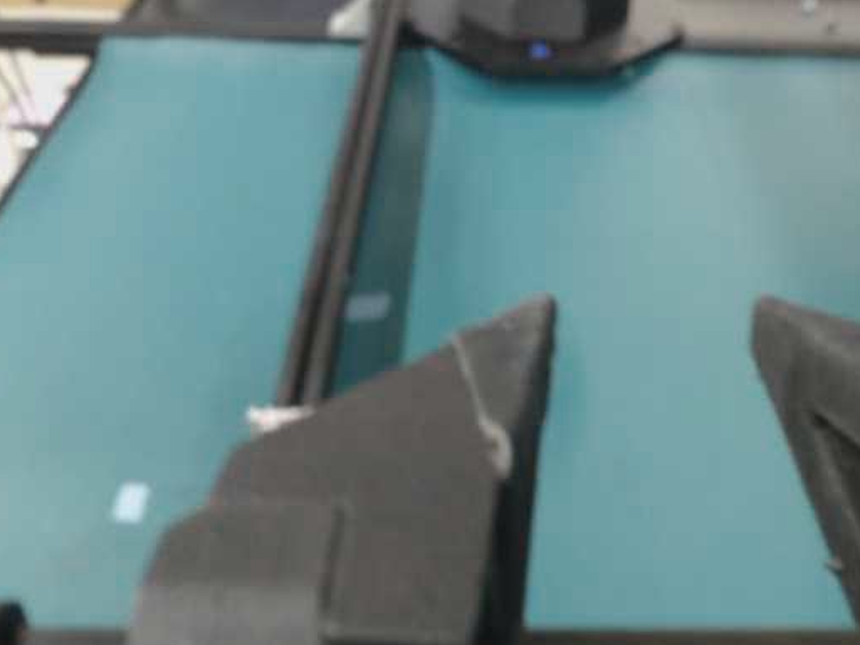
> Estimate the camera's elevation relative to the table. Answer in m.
The camera is 0.356 meters above the table.
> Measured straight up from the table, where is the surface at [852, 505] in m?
Relative to the table, the height of the surface at [852, 505] is 0.270 meters.
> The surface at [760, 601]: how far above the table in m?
The surface at [760, 601] is 0.000 meters above the table.
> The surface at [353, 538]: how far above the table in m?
Relative to the table, the height of the surface at [353, 538] is 0.305 meters.
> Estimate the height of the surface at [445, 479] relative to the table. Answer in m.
The surface at [445, 479] is 0.303 meters above the table.
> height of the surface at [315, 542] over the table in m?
The surface at [315, 542] is 0.306 meters above the table.
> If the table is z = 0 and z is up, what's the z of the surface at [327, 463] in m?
Relative to the table, the height of the surface at [327, 463] is 0.302 meters.
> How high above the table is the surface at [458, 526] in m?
The surface at [458, 526] is 0.305 meters above the table.
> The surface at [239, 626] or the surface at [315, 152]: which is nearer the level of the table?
Of the surface at [239, 626] and the surface at [315, 152], the surface at [315, 152] is lower.
